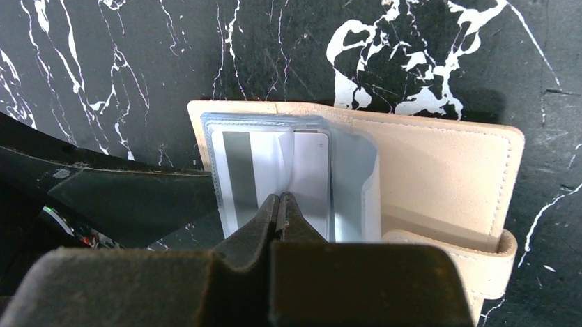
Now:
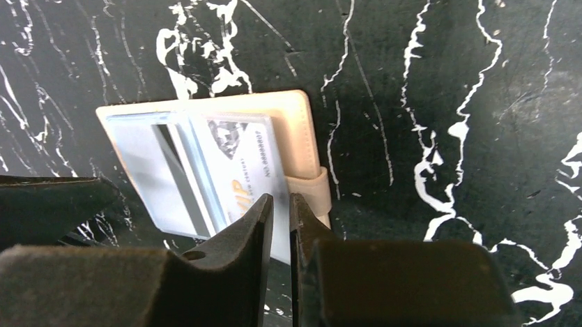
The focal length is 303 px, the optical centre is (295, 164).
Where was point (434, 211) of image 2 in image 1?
out of view
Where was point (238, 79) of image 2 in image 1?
[445, 106]
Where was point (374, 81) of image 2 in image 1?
out of view
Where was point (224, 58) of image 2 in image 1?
[436, 77]
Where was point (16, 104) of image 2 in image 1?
[76, 63]
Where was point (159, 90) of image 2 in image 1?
[306, 93]
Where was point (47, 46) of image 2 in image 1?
[151, 4]
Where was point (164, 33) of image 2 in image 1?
[353, 25]
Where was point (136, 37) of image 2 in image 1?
[302, 22]
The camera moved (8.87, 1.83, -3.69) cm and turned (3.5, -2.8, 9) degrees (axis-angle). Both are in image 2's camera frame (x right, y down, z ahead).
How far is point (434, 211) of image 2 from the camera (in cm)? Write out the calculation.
In image 1: out of view, so can't triangulate
Depth ≈ 14.2 cm
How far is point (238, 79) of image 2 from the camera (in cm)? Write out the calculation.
In image 1: (445, 106)
Lens distortion: small
Without the rotation = (445, 106) rotated by (-3.5, 2.8, -9) degrees = (452, 100)
Shift in x = 452 - 238 = 214 px
Pixels from centre = 452 - 295 = 157 px
Depth = (focal length · move right - pixels from centre · move ahead) / shift = (303 · 8.87 - 157 · (-3.69)) / 214 = (2687.61 - (-579.33)) / 214 = 3266.94 / 214 = 15.3 cm
